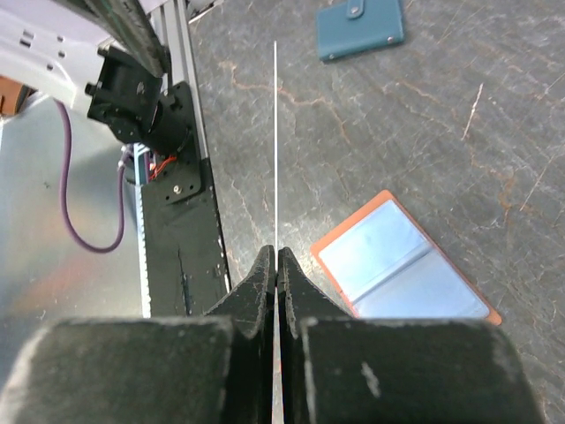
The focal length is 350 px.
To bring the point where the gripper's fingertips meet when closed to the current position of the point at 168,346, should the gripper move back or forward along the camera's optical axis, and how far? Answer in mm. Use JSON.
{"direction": "back", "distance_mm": 117}

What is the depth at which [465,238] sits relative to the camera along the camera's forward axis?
326mm

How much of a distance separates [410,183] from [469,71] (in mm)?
141

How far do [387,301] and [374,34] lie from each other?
312 millimetres

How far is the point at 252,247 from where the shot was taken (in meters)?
0.41

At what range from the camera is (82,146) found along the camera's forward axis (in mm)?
596

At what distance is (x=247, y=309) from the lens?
82 mm

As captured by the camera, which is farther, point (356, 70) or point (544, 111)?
point (356, 70)

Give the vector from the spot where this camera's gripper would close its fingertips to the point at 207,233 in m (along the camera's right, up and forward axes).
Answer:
(-0.091, -0.008, 0.291)

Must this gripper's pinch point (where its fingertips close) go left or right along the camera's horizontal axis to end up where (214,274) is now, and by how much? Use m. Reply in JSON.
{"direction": "left", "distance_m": 0.078}

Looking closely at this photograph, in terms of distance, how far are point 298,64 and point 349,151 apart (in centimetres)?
15.8

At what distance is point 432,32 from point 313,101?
0.519ft

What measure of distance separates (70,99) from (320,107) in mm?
283

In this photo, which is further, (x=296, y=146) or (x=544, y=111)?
(x=296, y=146)

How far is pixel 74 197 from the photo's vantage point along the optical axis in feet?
1.85

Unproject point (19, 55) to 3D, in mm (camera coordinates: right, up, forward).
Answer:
(-251, 152, 329)

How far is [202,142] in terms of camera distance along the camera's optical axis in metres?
0.49

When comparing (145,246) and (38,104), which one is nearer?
(145,246)

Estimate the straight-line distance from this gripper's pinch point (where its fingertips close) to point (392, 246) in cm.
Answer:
22.3

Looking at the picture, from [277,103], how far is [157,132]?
160 millimetres

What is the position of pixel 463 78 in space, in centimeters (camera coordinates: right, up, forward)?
(19.9, 14.7, 37.4)

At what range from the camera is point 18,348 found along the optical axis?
51.1 cm

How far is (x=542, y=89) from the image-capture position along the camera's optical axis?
0.34 m

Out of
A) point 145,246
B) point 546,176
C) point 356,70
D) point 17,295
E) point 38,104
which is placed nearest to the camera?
point 546,176

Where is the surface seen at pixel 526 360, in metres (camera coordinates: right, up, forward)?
(0.202, -0.121, 0.282)

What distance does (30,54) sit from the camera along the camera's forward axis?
333 millimetres

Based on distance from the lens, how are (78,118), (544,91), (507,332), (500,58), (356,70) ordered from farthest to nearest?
1. (78,118)
2. (356,70)
3. (500,58)
4. (544,91)
5. (507,332)
